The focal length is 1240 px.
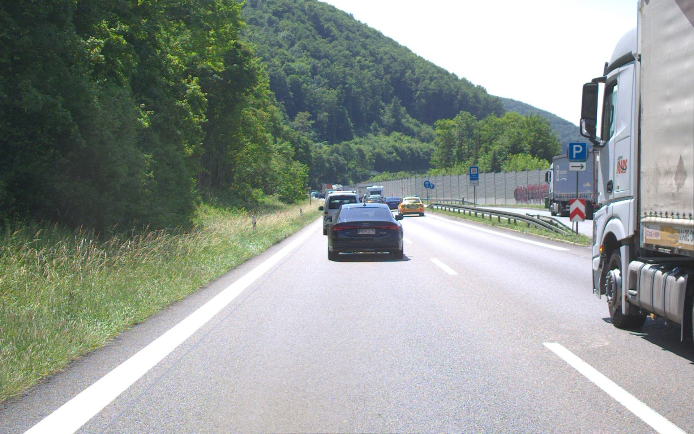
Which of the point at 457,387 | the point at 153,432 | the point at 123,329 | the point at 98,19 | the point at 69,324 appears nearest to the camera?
the point at 153,432

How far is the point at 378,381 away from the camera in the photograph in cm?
1039

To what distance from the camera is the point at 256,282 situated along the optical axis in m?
22.3

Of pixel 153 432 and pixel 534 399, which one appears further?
pixel 534 399

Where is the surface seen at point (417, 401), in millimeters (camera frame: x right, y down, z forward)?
(551, 1423, 9393)

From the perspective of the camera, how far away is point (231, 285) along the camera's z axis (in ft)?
69.8

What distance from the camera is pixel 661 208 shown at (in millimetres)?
12951

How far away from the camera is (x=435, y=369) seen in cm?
1110

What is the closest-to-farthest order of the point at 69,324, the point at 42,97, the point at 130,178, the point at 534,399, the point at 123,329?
the point at 534,399, the point at 69,324, the point at 123,329, the point at 42,97, the point at 130,178

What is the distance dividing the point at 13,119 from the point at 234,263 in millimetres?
5640

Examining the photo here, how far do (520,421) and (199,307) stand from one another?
369 inches

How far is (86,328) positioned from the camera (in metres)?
12.4

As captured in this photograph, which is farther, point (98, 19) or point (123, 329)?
point (98, 19)

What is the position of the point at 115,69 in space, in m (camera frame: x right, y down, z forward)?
(-5.89, -3.64, 31.84)

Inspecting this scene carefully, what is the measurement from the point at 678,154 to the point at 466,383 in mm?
3359

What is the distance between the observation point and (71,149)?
2685 cm

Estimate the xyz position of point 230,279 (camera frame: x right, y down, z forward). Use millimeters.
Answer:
(-2154, 1251, 23240)

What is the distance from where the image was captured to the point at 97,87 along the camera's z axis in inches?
1046

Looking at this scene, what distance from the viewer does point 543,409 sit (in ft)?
30.0

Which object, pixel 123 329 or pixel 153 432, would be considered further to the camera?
pixel 123 329

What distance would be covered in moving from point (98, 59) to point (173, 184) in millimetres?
12622

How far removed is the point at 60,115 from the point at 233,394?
16583mm

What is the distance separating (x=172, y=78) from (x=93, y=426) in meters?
37.4
